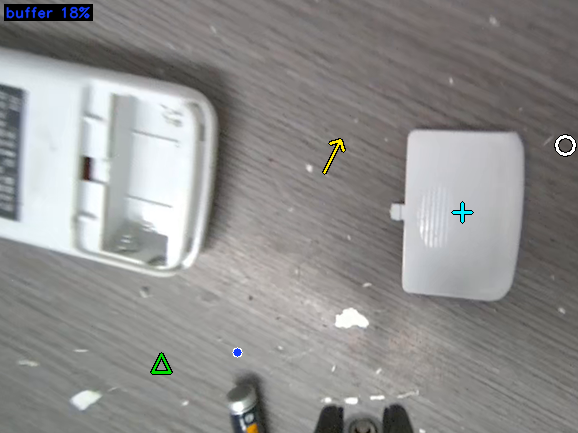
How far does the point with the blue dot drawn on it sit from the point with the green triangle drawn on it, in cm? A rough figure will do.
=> 3 centimetres
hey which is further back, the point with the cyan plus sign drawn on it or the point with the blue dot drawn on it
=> the point with the blue dot drawn on it
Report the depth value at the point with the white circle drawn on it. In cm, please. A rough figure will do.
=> 11 centimetres
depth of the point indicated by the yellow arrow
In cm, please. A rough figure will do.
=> 13 centimetres
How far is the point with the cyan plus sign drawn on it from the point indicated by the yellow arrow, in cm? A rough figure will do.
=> 4 centimetres
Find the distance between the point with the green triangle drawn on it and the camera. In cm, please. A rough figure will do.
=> 17 centimetres
